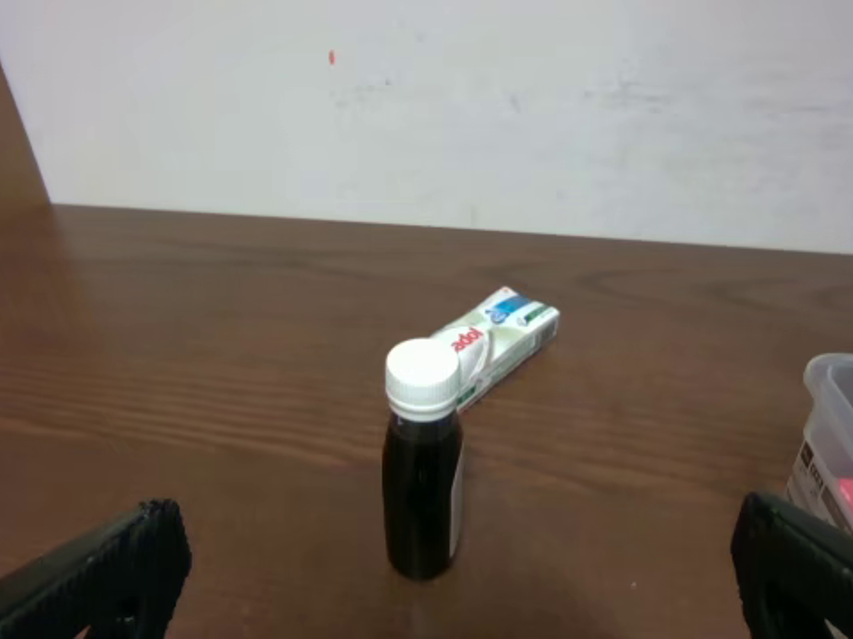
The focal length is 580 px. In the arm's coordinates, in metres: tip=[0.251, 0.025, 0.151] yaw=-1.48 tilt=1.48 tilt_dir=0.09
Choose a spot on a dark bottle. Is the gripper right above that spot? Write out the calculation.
Dark bottle: pixel (425, 432)
Spot straight below the gripper: below the image
Error right in the image: about -0.006 m
Error up in the image: about 0.112 m
Image right, in the arm's axes = (cos(yaw), sin(yaw)) = (cos(-1.48), sin(-1.48)) = (0.091, -0.996)
Image up, in the arm's axes = (-sin(yaw), cos(yaw)) = (0.996, 0.091)
Move = error right * image right + error up * image up = -0.006 * (0.091, -0.996) + 0.112 * (0.996, 0.091) = (0.111, 0.016) m
Goal = tip + move = (0.251, 0.025) + (0.111, 0.016) = (0.362, 0.041) m
Length of the move = sqrt(0.111^2 + 0.016^2) = 0.112 m
Lined up (within 0.02 m)? 0.112 >= 0.02, so no
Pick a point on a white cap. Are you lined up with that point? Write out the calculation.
White cap: pixel (425, 378)
Spot straight below the gripper: below the image
Error right in the image: about -0.006 m
Error up in the image: about 0.117 m
Image right, in the arm's axes = (cos(yaw), sin(yaw)) = (cos(-1.48), sin(-1.48)) = (0.091, -0.996)
Image up, in the arm's axes = (-sin(yaw), cos(yaw)) = (0.996, 0.091)
Move = error right * image right + error up * image up = -0.006 * (0.091, -0.996) + 0.117 * (0.996, 0.091) = (0.116, 0.017) m
Goal = tip + move = (0.251, 0.025) + (0.116, 0.017) = (0.367, 0.042) m
Length of the move = sqrt(0.116^2 + 0.017^2) = 0.117 m
Lined up (within 0.02 m)? 0.117 >= 0.02, so no
